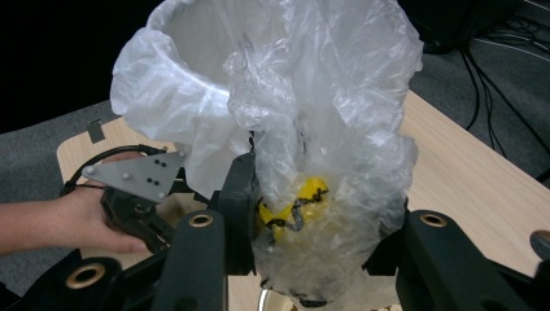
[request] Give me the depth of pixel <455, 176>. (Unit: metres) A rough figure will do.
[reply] approx. 0.42 m
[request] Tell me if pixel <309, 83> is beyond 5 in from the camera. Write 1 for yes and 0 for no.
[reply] 0
